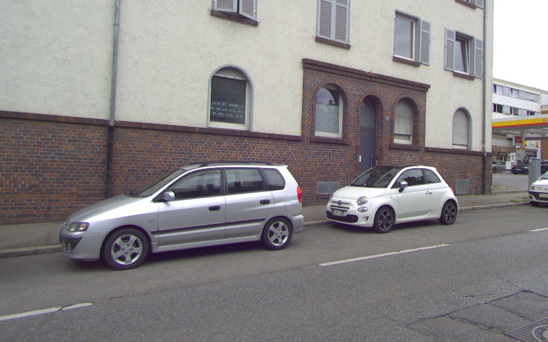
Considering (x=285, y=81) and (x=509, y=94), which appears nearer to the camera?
(x=285, y=81)

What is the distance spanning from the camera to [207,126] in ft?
33.4

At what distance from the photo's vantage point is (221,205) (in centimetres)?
616

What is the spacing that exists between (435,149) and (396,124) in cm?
222

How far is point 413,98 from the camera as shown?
14.0 meters

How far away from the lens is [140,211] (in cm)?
555

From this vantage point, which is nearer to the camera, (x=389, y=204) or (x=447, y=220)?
(x=389, y=204)

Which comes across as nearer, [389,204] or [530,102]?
[389,204]

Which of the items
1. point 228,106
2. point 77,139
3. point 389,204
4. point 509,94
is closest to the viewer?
point 389,204

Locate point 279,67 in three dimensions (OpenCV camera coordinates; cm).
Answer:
(16, -309, 1132)

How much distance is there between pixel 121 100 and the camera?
9.26m

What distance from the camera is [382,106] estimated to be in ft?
43.4

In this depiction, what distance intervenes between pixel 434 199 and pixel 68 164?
28.8ft

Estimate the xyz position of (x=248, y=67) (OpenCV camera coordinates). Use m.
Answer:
(-0.75, -2.93, 10.80)

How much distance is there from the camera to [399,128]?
14.0 m

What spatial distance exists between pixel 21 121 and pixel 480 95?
16.9 meters

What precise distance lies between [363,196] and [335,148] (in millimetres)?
4388

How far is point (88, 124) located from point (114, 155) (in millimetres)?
893

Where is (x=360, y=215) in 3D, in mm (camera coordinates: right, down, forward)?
(1894, 934, 8091)

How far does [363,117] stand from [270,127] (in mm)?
4066

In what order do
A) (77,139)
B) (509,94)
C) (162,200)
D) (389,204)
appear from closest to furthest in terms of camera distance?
(162,200)
(389,204)
(77,139)
(509,94)

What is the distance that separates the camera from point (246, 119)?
1097cm

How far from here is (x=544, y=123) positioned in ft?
121
